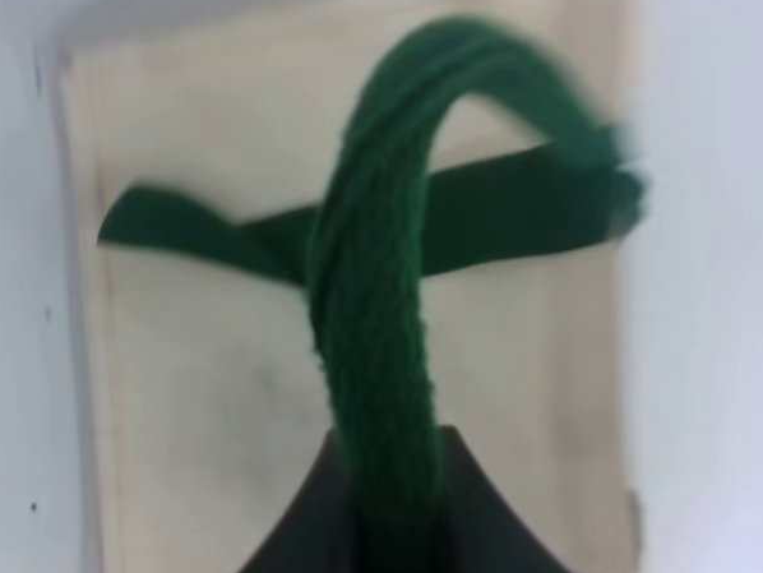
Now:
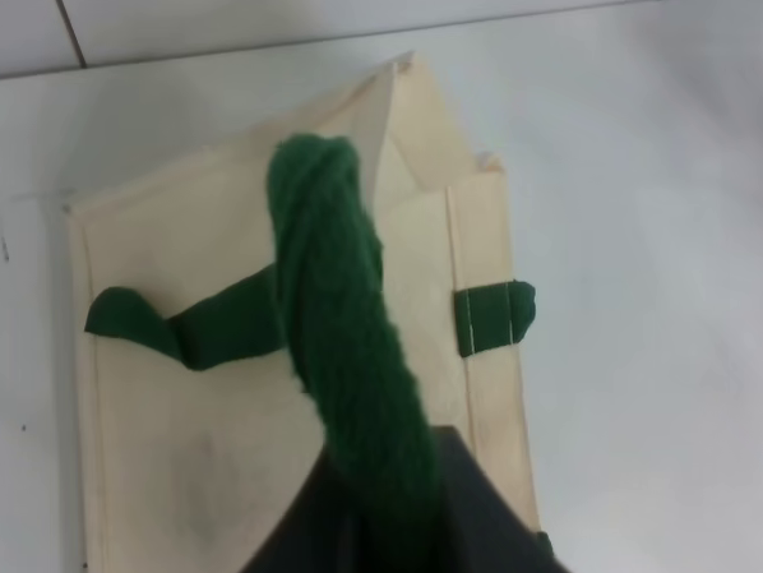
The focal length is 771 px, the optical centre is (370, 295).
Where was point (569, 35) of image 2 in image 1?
out of view
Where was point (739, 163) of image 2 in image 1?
out of view
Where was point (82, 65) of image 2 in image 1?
out of view
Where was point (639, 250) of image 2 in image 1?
out of view
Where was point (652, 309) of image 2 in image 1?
out of view
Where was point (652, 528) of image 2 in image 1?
out of view
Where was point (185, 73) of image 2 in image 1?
out of view
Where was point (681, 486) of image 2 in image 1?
out of view
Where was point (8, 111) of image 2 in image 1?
out of view
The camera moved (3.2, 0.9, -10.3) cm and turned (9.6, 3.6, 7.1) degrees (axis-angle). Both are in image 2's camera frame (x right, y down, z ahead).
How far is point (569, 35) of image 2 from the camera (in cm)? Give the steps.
In image 1: out of view, so can't triangulate
Estimated depth ≈ 54.1 cm
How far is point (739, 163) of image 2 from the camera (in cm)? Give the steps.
In image 1: out of view, so can't triangulate
Estimated depth ≈ 54.2 cm
